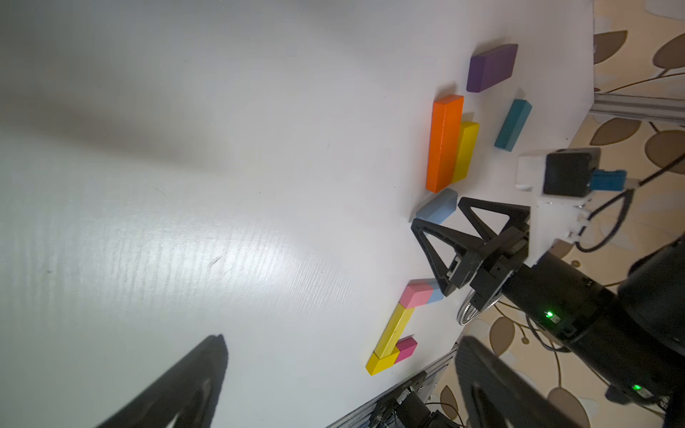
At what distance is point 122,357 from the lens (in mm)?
148

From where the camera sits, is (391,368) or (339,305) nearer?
(339,305)

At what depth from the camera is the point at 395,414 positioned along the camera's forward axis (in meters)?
0.53

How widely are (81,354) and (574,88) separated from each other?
27.81 inches

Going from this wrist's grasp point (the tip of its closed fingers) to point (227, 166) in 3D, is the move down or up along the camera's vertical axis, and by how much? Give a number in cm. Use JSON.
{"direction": "up", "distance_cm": 7.6}

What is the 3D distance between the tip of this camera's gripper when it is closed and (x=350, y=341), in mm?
247

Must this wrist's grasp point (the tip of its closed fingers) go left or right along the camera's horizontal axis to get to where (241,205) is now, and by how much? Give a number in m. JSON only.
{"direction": "left", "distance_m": 0.065}

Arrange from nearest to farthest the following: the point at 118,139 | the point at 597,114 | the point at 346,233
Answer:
the point at 118,139
the point at 346,233
the point at 597,114

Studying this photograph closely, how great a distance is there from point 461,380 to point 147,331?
179 millimetres

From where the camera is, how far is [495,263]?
9.27 inches

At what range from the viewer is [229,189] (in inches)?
5.72

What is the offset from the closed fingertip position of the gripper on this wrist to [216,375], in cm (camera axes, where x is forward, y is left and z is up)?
(-0.7, 4.7, -0.6)

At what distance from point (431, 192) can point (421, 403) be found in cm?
48.7

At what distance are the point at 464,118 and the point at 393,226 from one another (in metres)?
0.14

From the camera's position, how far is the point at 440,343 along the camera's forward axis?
0.61m

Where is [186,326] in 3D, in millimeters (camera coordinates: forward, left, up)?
(166, 108, -74)

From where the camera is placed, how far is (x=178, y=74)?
11.1 cm

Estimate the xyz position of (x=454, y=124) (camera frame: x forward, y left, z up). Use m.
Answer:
(0.231, -0.109, 0.080)

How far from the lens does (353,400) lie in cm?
40.8

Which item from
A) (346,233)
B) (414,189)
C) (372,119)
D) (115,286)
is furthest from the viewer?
(414,189)

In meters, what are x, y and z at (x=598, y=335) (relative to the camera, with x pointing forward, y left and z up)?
(0.202, -0.218, -0.098)

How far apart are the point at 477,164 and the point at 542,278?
0.502 feet

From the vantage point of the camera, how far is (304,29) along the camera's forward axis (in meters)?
0.13

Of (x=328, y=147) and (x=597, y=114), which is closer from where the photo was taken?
(x=328, y=147)

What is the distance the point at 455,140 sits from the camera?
0.796 ft

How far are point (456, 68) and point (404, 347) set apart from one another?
0.40 m
